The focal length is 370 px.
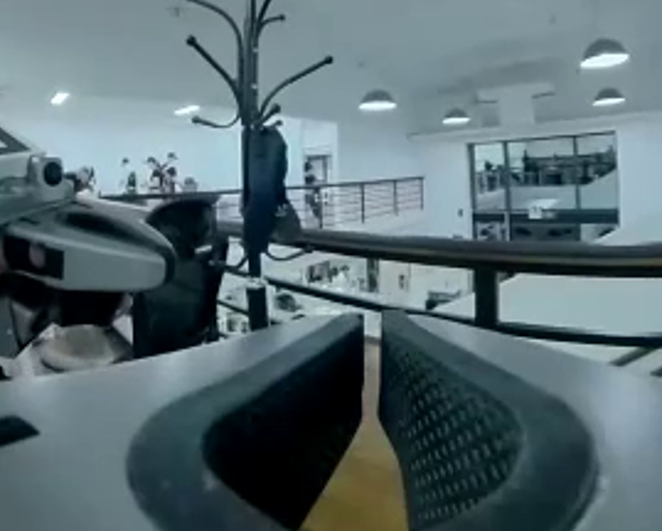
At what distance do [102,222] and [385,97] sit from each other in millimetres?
5304

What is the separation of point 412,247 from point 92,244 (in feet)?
3.161

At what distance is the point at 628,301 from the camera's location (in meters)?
1.911

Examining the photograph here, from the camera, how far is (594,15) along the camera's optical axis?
3548mm

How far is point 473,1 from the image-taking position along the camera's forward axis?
362.7 cm

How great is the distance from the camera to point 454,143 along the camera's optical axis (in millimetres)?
6120

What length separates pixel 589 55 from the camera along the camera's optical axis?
9.461ft

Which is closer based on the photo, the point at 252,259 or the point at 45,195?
the point at 45,195

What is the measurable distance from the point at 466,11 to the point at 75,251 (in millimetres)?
5283

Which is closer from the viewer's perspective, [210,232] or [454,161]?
[210,232]

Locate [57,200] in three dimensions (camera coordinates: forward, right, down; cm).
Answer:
(25.6, -21.0, -3.5)

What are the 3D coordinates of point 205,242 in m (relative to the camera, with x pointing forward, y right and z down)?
(1.289, -0.432, -0.067)

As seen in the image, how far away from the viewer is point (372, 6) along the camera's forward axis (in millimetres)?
3927

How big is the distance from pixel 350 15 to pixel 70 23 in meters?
3.564

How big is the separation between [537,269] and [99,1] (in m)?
4.718

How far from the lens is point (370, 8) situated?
13.121 feet

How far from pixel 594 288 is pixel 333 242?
1.782 m

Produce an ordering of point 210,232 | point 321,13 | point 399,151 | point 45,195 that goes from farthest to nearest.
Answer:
point 399,151
point 321,13
point 210,232
point 45,195

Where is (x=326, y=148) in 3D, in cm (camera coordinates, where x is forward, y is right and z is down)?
(588.1, -10.2, -188.3)

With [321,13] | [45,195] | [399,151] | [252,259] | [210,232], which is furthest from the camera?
[399,151]

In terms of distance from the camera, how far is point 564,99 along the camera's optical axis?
519.5 cm

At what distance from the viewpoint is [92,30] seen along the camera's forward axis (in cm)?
324.2
